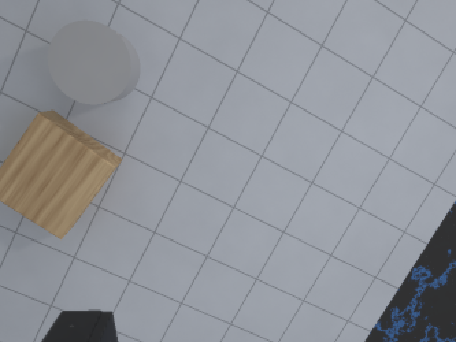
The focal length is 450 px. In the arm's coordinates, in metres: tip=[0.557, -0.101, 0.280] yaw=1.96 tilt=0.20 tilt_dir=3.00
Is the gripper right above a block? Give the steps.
Block: at (52, 172)
Going straight down, the gripper lands at: (228, 154)
Offset right in the image: about -0.117 m
Offset up in the image: about -0.003 m
Image right, in the arm's axes = (cos(yaw), sin(yaw)) = (cos(1.96), sin(1.96)) = (-0.379, 0.925)
Image up, in the arm's axes = (-sin(yaw), cos(yaw)) = (-0.925, -0.379)
Move = offset right * image right + offset up * image up = -0.117 * (-0.379, 0.925) + (-0.003) * (-0.925, -0.379) = (0.047, -0.107) m
New position = tip + move = (0.557, -0.101) + (0.047, -0.107) = (0.604, -0.208) m
Distance to move = sqrt(0.047^2 + (-0.107)^2) = 0.117 m
Lined up (within 0.02 m)? 0.117 >= 0.02, so no
